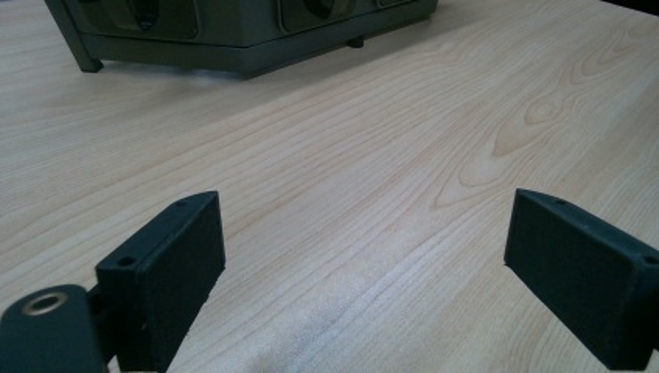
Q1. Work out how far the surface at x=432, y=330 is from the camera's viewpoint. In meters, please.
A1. 0.141 meters

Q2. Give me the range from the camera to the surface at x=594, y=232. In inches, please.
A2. 2.7 inches

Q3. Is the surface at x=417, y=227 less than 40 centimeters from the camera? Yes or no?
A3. Yes

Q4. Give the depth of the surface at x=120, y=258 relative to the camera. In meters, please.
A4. 0.062 meters

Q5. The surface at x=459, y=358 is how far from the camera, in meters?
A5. 0.134 meters

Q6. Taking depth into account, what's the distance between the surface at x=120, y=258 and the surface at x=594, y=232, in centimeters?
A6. 9.4 centimeters

